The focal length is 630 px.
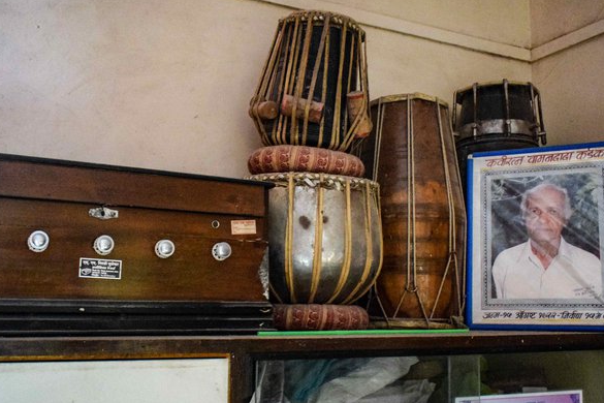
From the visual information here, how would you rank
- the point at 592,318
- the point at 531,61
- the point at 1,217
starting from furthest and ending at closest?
the point at 531,61 > the point at 592,318 > the point at 1,217

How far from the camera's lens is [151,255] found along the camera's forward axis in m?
1.13

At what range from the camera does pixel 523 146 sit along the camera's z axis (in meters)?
1.98

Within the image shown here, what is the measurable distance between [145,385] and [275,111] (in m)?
0.77

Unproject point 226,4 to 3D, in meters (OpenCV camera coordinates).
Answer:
(-0.23, -0.60, 1.93)

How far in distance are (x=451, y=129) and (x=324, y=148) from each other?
528mm

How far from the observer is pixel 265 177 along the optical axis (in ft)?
4.90

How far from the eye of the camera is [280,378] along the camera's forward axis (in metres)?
1.26

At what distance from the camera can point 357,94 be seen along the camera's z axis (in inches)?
63.4

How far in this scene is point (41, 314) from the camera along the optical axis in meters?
1.03

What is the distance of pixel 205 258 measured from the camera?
1186 millimetres

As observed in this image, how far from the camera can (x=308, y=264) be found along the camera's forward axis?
56.3 inches

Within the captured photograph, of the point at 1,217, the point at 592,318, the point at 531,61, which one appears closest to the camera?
the point at 1,217

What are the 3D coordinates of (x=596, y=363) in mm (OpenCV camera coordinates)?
(754, 416, 1626)

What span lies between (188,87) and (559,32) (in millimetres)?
1422

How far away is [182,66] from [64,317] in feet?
3.27

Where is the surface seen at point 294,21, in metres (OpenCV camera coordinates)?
(-0.02, -0.47, 1.66)

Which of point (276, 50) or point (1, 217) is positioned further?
point (276, 50)

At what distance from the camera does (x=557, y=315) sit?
165 centimetres

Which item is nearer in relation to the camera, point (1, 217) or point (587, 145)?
point (1, 217)

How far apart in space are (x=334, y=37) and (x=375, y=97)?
0.54m

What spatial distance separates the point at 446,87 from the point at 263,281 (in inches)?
52.8

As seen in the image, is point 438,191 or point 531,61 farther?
point 531,61
